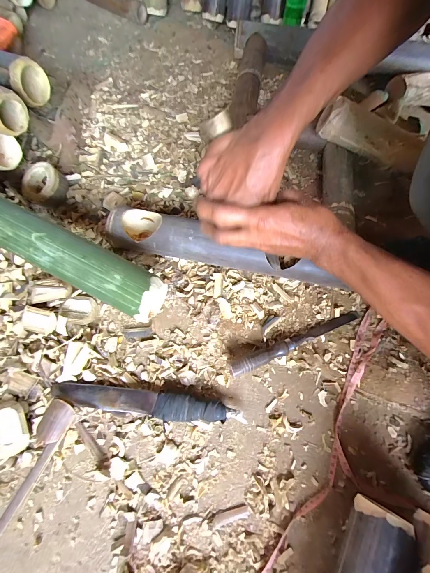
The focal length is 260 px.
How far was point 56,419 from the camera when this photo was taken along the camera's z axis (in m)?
0.370

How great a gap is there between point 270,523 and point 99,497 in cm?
23.0

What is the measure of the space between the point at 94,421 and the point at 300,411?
1.010 feet

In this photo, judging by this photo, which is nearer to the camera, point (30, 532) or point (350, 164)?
point (30, 532)

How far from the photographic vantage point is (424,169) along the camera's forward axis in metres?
0.258

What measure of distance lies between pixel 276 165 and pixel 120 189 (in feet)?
1.179

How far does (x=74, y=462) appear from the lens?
1.193 ft

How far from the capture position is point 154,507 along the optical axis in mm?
349

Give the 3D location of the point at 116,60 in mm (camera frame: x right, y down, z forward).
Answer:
(-259, -595, 689)

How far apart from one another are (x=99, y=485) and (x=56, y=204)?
47.0cm

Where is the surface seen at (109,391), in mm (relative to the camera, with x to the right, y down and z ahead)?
(-157, 155, 389)

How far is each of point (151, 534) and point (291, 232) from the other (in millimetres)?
418

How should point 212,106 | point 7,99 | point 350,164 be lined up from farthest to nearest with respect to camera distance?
point 212,106
point 350,164
point 7,99

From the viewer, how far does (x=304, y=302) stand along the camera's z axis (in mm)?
464

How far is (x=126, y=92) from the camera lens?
2.087 feet

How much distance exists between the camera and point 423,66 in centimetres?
65.5

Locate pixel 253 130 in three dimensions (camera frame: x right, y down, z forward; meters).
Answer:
(0.039, -0.160, 0.270)

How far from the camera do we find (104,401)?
1.257 feet

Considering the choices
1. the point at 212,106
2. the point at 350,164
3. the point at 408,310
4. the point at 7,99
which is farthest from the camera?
the point at 212,106

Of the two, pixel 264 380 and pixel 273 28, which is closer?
pixel 264 380

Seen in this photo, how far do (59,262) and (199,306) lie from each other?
218mm

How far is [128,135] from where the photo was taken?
58.3cm

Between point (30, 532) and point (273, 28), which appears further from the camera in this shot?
point (273, 28)
